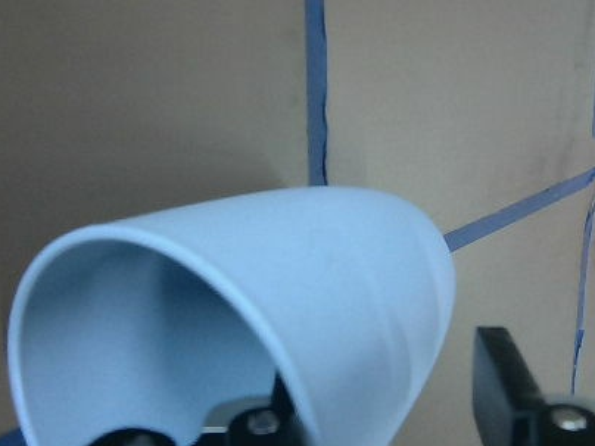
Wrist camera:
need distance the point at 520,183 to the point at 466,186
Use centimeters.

5 centimeters

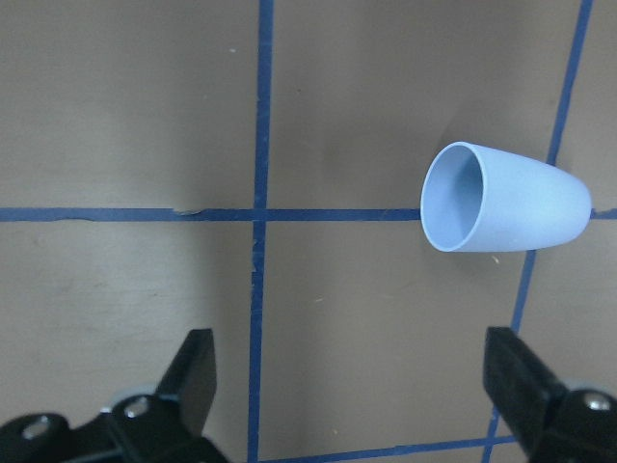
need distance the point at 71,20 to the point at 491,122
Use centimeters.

31 centimeters

